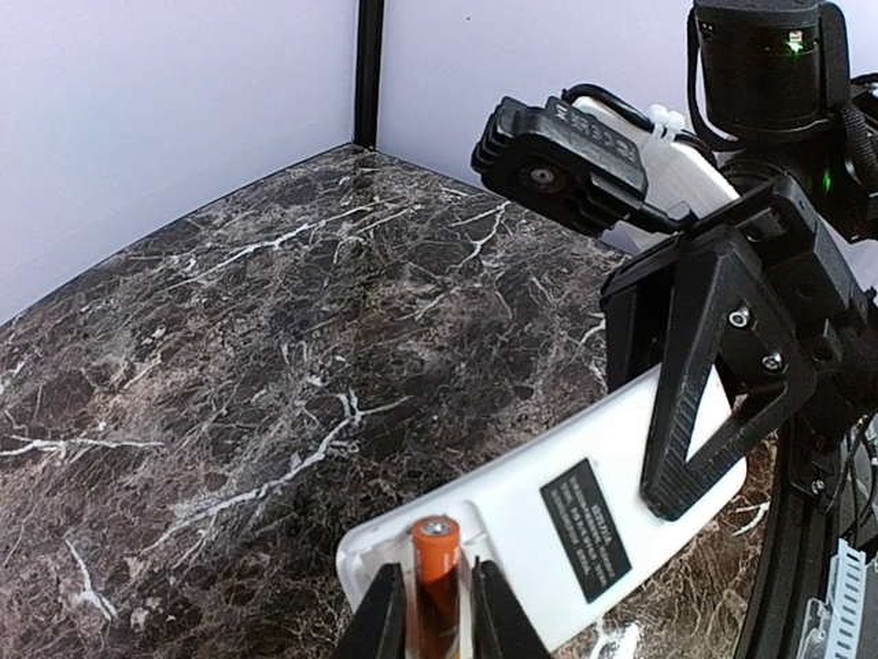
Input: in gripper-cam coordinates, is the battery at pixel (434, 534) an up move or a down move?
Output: Up in the wrist-cam view.
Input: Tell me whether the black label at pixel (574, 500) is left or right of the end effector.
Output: The black label at pixel (574, 500)? right.
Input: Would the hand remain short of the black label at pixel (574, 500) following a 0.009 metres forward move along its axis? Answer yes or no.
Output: Yes.
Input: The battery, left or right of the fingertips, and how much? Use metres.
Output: My estimate is 0.001 metres left.
